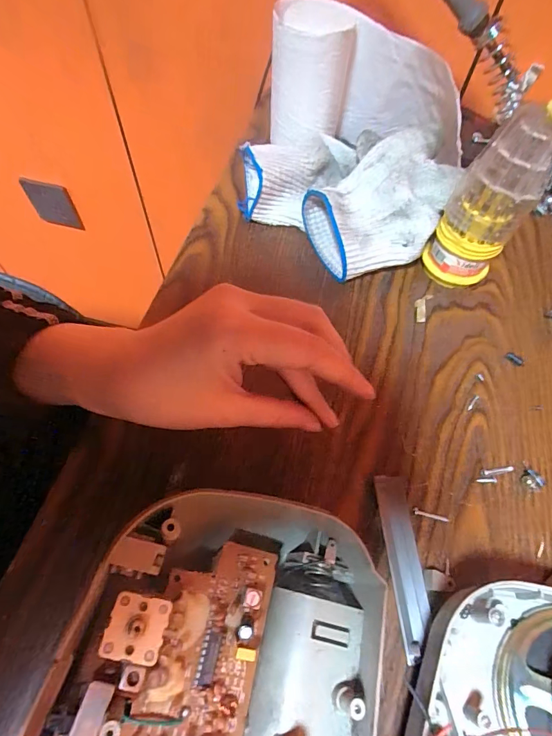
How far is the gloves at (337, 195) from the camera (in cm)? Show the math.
Edge pixels: (238, 203), (455, 187)
True span ≈ 17.4 cm
Span in pixels = √((455 − 238)² + (203 − 187)²) = 218 px
Focal length ≈ 390 px
Distance from the camera = focal length × true span ÷ span in pixels = 390 × 17.4 ÷ 218 = 31.1 cm
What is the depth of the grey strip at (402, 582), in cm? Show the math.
Edge pixels: (384, 476), (419, 659)
True span ≈ 10.1 cm
Span in pixels = √((419 − 384)² + (659 − 476)²) = 186 px
Distance from the camera = focal length × true span ÷ span in pixels = 390 × 10.1 ÷ 186 = 21.2 cm
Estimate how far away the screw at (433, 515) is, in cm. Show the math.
Edge pixels: (412, 511), (449, 520)
True span ≈ 2.2 cm
Span in pixels = √((449 − 412)² + (520 − 511)²) = 38 px
Distance from the camera = focal length × true span ÷ span in pixels = 390 × 2.2 ÷ 38 = 22.6 cm
